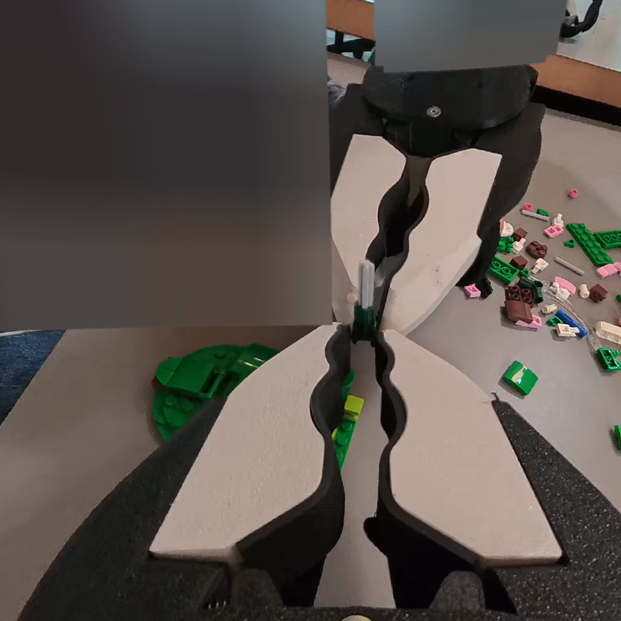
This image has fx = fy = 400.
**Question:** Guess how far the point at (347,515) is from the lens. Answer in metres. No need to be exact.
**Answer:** Approx. 0.17 m

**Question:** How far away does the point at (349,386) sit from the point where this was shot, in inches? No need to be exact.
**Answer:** Approx. 8 in

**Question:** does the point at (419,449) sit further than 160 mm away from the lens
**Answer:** No

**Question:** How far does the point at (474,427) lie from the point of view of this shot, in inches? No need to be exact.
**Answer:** Approx. 3 in

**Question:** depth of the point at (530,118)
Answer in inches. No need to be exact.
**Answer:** Approx. 7 in

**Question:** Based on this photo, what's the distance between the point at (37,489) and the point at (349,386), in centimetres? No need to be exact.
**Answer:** Approx. 14 cm

